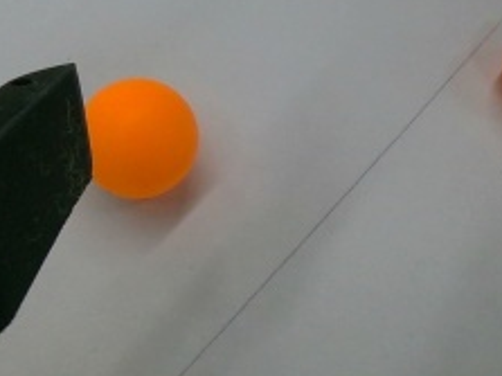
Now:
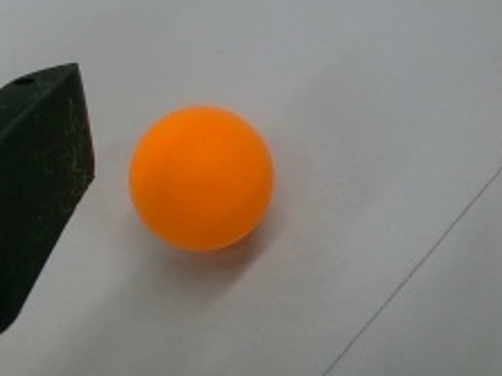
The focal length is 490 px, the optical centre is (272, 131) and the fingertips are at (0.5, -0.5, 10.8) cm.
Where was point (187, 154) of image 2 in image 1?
[125, 119]
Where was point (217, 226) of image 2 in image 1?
[147, 173]
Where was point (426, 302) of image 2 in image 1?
[339, 239]
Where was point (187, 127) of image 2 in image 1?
[123, 95]
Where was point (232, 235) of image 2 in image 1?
[163, 185]
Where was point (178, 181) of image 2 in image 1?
[114, 137]
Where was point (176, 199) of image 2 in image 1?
[112, 152]
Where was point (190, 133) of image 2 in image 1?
[125, 100]
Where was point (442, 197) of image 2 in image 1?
[353, 153]
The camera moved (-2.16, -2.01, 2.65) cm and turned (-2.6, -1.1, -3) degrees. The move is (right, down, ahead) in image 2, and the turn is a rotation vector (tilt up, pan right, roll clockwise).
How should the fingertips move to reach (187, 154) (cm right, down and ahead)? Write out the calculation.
Same point in image 1: (125, 119)
Lens distortion: small
Corrected for the turn = (125, 119) rotated by (2.6, 1.1, 3) degrees = (136, 89)
Parallax in y = 89 - 154 = -65 px
Pixels from centre = 89 - 131 = -42 px
Depth = (focal length * move down - pixels from centre * move ahead) / parallax = (490 * (-2.01) - (-42) * 2.65) / (-65) = (-984.9 - (-111.3)) / (-65) = -873.6 / (-65) = 13.4 cm
Right of the camera = (x - centre x) * depth / focal length = (187 - 272) * 13.4 / 490 = -2.3 cm
Down from the camera = (y - centre y) * depth / focal length = (154 - 131) * 13.4 / 490 = 0.6 cm
From the fingertips = (right, down, depth) - fingertips = (-2.3, 0.6, 13.4) - (0.5, -0.5, 10.8) = (-2.8, 1.1, 2.6) cm
Between the fingers? no
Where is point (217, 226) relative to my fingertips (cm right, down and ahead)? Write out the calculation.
Same point in image 1: (147, 173)
Lens distortion: small
Corrected for the turn = (147, 173) rotated by (2.6, 1.1, 3) degrees = (156, 144)
Parallax in y = 144 - 226 = -82 px
Pixels from centre = 144 - 131 = 13 px
Depth = (focal length * move down - pixels from centre * move ahead) / parallax = (490 * (-2.01) - 13 * 2.65) / (-82) = (-984.9 - 34.45) / (-82) = -1019.35 / (-82) = 12.4 cm
Right of the camera = (x - centre x) * depth / focal length = (217 - 272) * 12.4 / 490 = -1.4 cm
Down from the camera = (y - centre y) * depth / focal length = (226 - 131) * 12.4 / 490 = 2.4 cm
From the fingertips = (right, down, depth) - fingertips = (-1.4, 2.4, 12.4) - (0.5, -0.5, 10.8) = (-1.9, 2.9, 1.6) cm
Between the fingers? no
